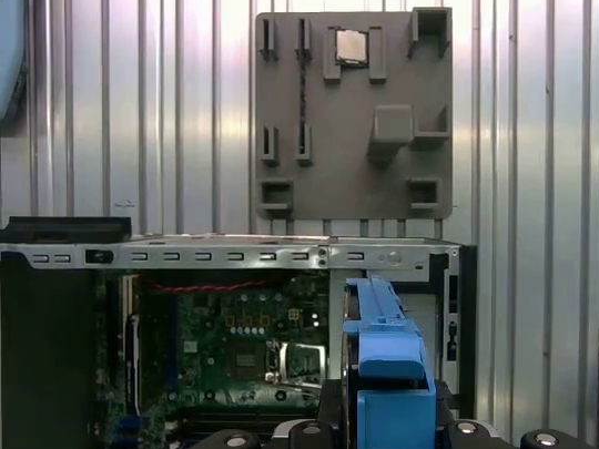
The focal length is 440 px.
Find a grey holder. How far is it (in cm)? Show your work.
Location: (353, 85)
Edges: (353, 13), (353, 218)
Size in the image = 218 − 13 = 205 px
Real size ≈ 21.6 cm
Depth = focal length × real size / size in the image = 440 × 21.6 / 205 = 46.4 cm
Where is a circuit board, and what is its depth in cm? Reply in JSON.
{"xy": [203, 353], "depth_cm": 45.8}
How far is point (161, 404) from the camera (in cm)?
45.9
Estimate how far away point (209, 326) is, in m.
0.457
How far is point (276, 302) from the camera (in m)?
0.457
